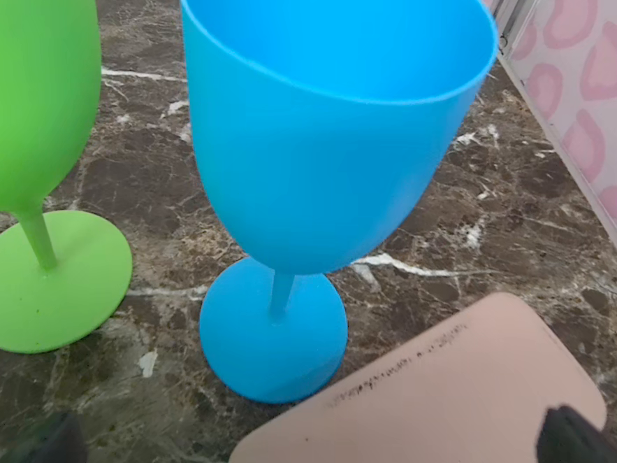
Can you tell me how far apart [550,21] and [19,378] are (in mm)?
528

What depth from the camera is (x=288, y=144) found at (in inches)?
4.06

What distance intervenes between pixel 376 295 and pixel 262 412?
0.277 feet

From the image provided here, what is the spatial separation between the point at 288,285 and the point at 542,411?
119 mm

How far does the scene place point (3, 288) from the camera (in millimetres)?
230

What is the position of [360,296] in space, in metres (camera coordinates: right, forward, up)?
(0.028, 0.263, -0.031)

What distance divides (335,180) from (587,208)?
29.7 centimetres

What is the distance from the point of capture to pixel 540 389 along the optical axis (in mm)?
216

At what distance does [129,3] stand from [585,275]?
40.4cm

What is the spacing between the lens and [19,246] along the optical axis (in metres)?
0.243

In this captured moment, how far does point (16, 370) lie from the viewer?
0.702 ft

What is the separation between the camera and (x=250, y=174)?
0.116 meters

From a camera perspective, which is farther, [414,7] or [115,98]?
[115,98]

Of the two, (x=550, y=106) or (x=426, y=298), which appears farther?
(x=550, y=106)

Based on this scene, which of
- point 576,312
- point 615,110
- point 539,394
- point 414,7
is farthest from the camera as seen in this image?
point 615,110

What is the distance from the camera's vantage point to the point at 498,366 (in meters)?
0.218

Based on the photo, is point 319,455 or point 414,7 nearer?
point 414,7

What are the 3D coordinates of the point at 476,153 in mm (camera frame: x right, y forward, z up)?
(127, 349, 57)

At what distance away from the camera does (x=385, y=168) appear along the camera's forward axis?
0.356ft

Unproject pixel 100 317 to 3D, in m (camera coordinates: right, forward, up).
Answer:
(-0.099, 0.231, -0.037)

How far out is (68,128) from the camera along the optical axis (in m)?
0.144

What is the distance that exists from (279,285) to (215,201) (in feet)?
0.275

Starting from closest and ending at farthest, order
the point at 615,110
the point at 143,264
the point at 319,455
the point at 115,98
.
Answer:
the point at 319,455 < the point at 143,264 < the point at 115,98 < the point at 615,110
